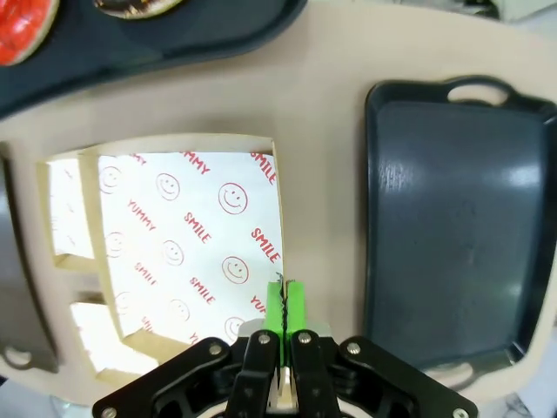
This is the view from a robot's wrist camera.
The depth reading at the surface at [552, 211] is 31.0 centimeters.
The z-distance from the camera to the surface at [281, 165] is 32.9 centimeters.
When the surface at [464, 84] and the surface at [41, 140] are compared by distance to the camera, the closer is the surface at [464, 84].
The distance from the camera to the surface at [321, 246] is 34.8 centimeters.
